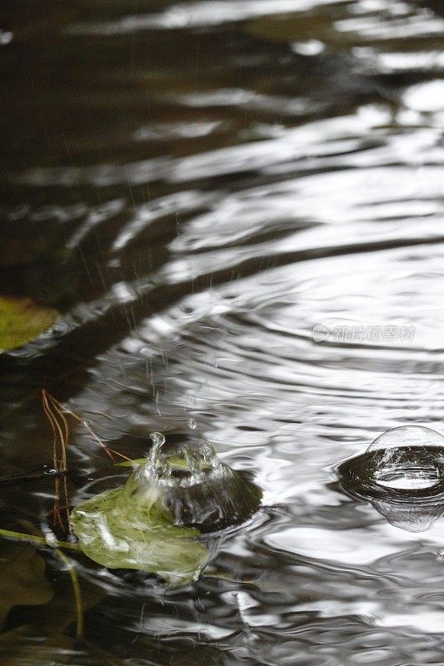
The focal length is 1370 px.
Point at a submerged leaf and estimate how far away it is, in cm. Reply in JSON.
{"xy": [137, 538], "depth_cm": 41.2}
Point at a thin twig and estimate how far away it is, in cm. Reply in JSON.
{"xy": [76, 592], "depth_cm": 39.4}
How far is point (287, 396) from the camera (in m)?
0.538
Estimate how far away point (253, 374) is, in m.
0.559
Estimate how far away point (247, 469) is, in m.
0.461
